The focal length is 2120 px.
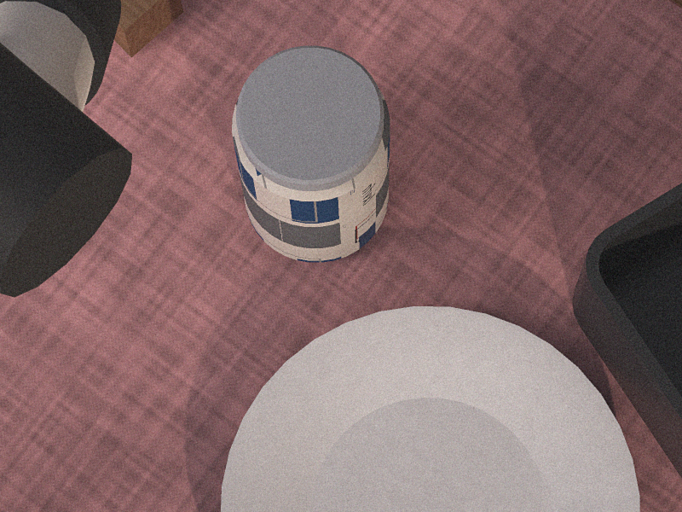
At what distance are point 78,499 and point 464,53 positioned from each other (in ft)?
1.152

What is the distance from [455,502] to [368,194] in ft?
0.606

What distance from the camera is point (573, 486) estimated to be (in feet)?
3.913

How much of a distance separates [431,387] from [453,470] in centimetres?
4.9

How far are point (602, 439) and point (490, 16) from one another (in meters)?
0.270

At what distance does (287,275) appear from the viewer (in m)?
1.239

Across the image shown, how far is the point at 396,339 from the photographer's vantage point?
3.974 ft

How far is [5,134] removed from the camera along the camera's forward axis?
28.25 inches

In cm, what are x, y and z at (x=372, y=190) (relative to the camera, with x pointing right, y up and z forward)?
(1.7, 3.6, 115.7)

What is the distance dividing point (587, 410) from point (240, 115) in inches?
10.37

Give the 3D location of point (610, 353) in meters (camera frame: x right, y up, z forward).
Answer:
(0.152, -0.055, 1.195)

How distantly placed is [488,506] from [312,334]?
143mm

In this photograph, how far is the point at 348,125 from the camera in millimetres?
1113

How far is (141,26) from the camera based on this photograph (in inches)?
49.35

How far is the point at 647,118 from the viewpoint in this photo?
126.3cm

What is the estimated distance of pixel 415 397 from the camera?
1214 millimetres

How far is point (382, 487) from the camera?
3.935ft

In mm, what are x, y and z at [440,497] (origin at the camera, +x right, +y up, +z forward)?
(56, -137, 1197)
